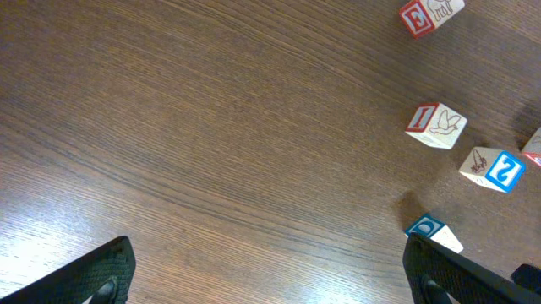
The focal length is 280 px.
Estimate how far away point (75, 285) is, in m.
0.068
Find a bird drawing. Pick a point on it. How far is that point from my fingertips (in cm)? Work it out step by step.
Where the fingertips would meet: pixel (268, 249), depth: about 9.5 cm
Bird drawing: pixel (448, 122), depth: about 23.3 cm
Forward = object depth - fingertip depth = 23.3 - 9.5 = 13.8 cm
Right of the fingertips: about 15.3 cm
Down from the fingertips: about -6.0 cm
Straight-line distance = sqrt(forward^2 + right^2 + down^2) = sqrt(13.8^2 + 15.3^2 + (-6.0)^2) = 21.5 cm
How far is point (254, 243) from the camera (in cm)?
26.3
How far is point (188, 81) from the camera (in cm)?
24.0
